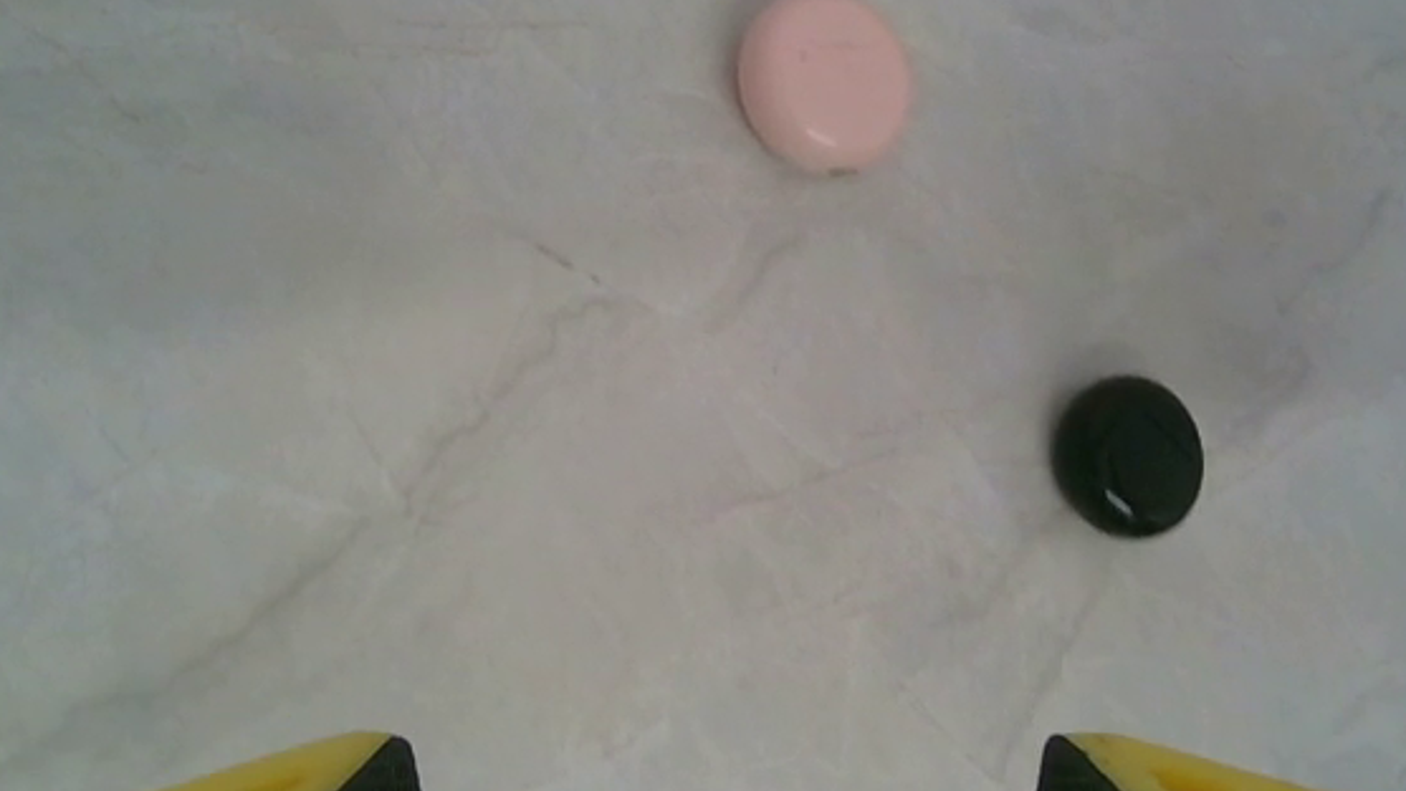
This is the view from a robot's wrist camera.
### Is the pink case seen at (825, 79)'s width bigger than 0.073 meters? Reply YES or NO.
NO.

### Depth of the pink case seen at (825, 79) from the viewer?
26 centimeters.

